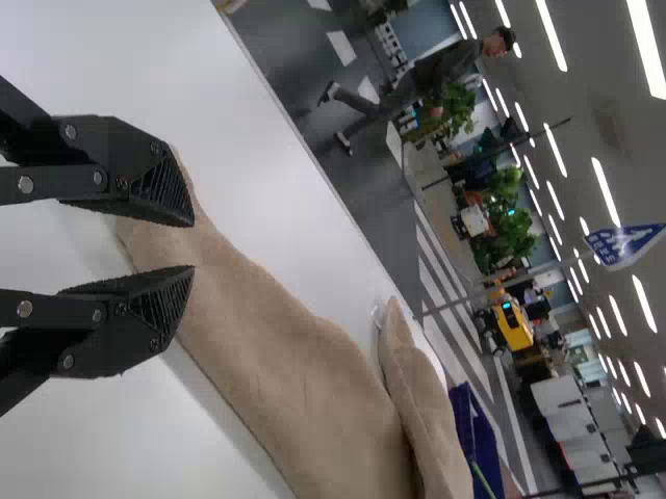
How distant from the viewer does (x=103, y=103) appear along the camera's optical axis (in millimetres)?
291

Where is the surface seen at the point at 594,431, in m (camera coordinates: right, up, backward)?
(4.627, -3.296, -7.129)

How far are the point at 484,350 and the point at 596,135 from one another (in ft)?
11.66

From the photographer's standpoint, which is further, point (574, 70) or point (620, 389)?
point (620, 389)

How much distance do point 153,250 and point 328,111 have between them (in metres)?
4.16

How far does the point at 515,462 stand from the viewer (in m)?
5.16

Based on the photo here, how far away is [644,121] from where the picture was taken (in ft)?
13.40

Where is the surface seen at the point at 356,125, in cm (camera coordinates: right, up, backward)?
(30.3, 151.1, -512.5)

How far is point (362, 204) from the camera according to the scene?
389.3 centimetres

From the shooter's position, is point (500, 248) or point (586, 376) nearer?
point (586, 376)

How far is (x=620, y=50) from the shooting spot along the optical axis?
3925 mm

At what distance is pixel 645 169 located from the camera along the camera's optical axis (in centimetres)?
454.7

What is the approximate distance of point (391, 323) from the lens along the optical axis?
0.58m

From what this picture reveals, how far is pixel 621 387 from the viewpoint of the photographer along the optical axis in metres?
7.77

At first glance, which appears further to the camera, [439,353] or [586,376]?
[586,376]

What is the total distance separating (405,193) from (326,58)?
7.240 ft

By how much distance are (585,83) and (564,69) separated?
19.86 inches
